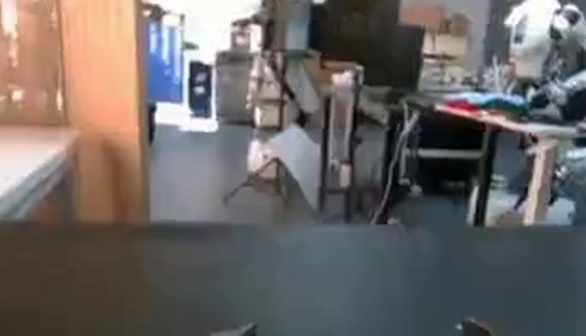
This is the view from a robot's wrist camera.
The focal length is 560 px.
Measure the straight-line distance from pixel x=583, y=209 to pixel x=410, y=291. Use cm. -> 292.2 centimetres
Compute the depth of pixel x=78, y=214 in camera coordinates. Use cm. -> 122.0 centimetres
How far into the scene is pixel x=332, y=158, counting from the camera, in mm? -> 3901 millimetres
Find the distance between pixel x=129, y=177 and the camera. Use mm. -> 1132 millimetres
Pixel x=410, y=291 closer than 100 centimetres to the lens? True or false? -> True
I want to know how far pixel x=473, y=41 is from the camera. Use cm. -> 566.7 centimetres
